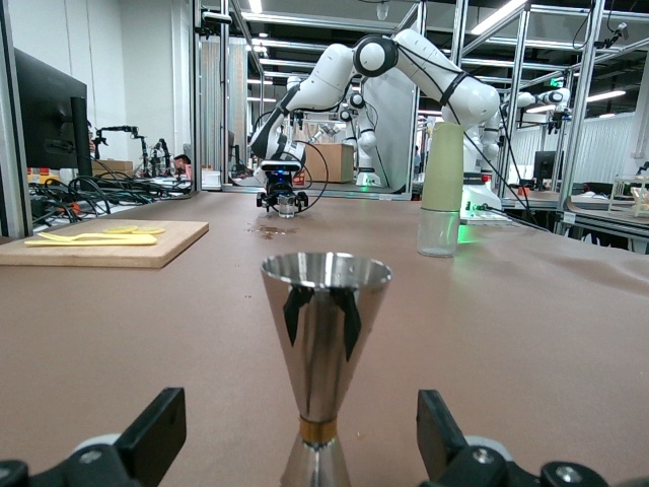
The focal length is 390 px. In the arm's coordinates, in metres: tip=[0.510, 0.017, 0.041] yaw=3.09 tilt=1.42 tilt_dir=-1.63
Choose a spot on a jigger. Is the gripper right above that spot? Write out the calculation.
Jigger: at (325, 336)
Where the gripper would land: (302, 436)
Gap right in the image ≈ 0.008 m
Gap up in the image ≈ -0.025 m (measured in the arm's xy plane; from this camera angle, the point appears above the landing spot)
Image right, in the arm's axes = (cos(yaw), sin(yaw)) = (cos(3.09), sin(3.09)) = (-0.999, 0.052)
Image up, in the arm's axes = (-sin(yaw), cos(yaw)) = (-0.052, -0.999)
Move = gap right · image right + gap up · image up = 0.008 · (-0.999, 0.052) + (-0.025) · (-0.052, -0.999) = (-0.007, 0.025) m
New position = tip + move = (0.510, 0.017) + (-0.007, 0.025) = (0.503, 0.042) m
Length of the move = √((-0.007)² + 0.025²) = 0.026 m
Lined up (within 0.02 m)? 0.026 ≥ 0.02, so no
